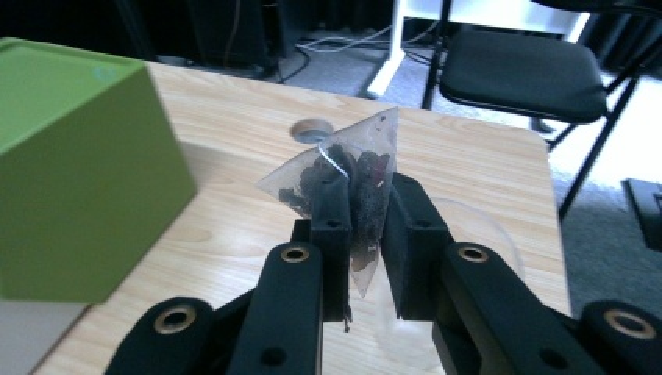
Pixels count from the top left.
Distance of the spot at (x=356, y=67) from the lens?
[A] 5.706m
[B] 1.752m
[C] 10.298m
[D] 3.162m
[B]
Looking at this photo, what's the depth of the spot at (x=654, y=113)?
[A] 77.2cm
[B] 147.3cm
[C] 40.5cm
[B]
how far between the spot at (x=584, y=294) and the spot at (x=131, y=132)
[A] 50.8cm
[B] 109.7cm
[B]
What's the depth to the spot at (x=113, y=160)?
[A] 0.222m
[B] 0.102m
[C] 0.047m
[A]
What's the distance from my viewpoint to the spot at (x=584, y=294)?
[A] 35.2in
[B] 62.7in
[A]
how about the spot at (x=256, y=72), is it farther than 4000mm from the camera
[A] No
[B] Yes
[A]
